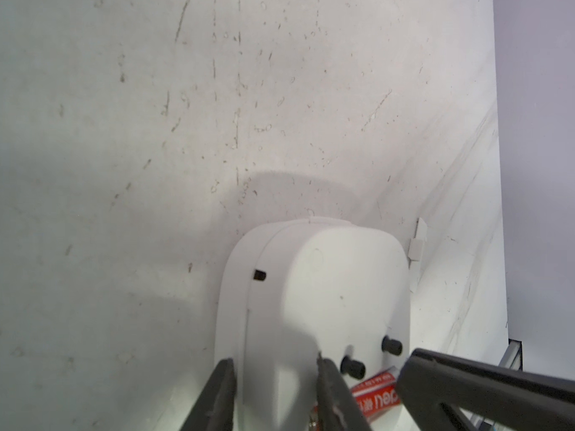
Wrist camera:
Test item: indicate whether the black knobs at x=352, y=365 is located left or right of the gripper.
right
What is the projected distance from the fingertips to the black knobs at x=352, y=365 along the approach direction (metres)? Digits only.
0.008
